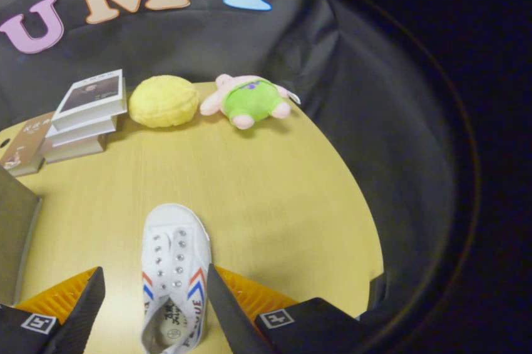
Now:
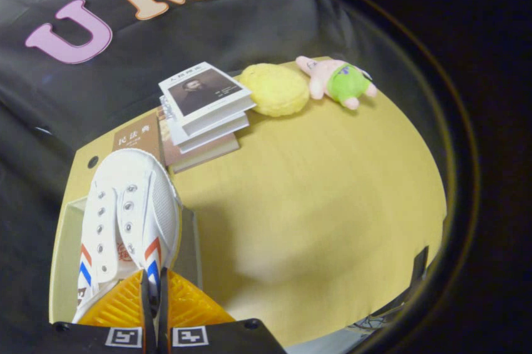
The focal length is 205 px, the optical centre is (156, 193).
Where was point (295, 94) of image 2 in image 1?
[171, 105]
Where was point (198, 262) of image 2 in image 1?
[26, 243]
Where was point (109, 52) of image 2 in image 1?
[57, 48]
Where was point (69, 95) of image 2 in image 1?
[11, 79]
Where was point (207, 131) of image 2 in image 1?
[73, 129]
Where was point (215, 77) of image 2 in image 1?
[111, 83]
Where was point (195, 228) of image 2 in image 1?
[35, 212]
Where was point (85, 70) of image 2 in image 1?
[33, 60]
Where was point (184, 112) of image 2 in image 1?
[62, 109]
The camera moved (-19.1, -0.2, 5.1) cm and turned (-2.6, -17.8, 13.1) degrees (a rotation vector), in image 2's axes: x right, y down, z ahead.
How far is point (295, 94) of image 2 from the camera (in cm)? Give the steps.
Match in image 1: (171, 105)
Lens distortion: too large to triangulate
Depth by eye ≈ 31.3 cm
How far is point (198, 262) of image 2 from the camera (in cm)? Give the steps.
Match in image 1: (26, 243)
Lens distortion: too large to triangulate
Depth by eye ≈ 35.5 cm
